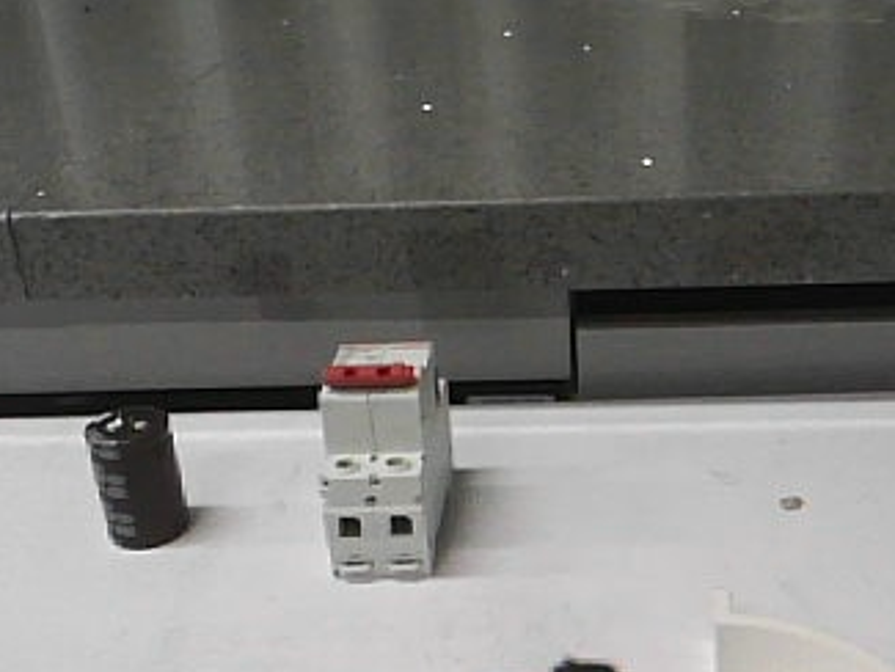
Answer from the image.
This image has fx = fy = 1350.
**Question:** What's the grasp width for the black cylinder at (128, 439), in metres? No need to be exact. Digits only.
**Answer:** 0.03

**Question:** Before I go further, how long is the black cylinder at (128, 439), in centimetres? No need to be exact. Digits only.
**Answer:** 5

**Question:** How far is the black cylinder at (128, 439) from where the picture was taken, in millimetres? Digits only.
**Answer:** 488

